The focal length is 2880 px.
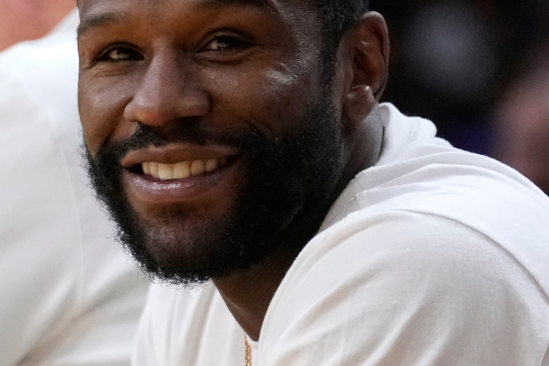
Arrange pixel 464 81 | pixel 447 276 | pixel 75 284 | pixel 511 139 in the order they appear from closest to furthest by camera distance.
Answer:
pixel 447 276 → pixel 75 284 → pixel 511 139 → pixel 464 81

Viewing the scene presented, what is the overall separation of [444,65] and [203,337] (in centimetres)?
1103

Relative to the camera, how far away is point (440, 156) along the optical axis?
323 cm

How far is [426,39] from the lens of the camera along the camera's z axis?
1456 centimetres

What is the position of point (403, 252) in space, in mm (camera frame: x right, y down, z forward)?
(123, 66, 2743)

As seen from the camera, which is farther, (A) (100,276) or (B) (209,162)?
(A) (100,276)

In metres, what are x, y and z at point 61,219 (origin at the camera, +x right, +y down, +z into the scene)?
(-0.30, 0.05, 4.03)

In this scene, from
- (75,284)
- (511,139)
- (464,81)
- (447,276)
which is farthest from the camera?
(464,81)

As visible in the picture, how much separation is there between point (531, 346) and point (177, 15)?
0.57 metres

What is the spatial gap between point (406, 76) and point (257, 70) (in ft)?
37.4

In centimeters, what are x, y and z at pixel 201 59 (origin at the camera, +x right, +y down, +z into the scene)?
(-8, -13, 307)

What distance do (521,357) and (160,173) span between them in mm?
571

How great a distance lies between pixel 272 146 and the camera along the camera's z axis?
10.1 feet

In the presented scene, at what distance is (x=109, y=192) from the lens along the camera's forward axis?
10.7 feet

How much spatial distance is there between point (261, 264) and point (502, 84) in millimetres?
10827

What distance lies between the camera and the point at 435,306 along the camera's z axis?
270 cm

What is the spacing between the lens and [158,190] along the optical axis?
3.14 meters

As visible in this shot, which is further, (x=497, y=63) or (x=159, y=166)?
(x=497, y=63)

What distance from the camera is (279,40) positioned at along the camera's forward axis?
3.08 metres

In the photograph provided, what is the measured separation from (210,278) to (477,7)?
11835mm

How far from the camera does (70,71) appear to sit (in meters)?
4.15

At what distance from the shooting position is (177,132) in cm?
307

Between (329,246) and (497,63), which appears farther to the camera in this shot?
(497,63)
